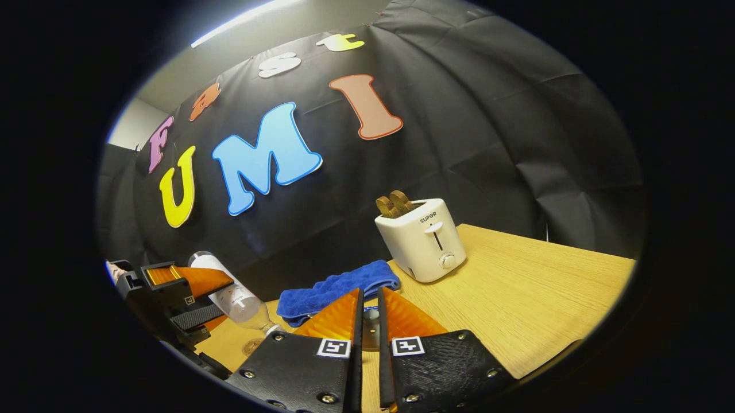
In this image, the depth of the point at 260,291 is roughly nineteen inches.
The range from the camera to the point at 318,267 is twenty inches.
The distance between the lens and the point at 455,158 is twenty-one inches.
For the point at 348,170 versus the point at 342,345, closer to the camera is the point at 342,345.
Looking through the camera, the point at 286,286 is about twenty inches away.
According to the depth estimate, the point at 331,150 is twenty inches from the camera.
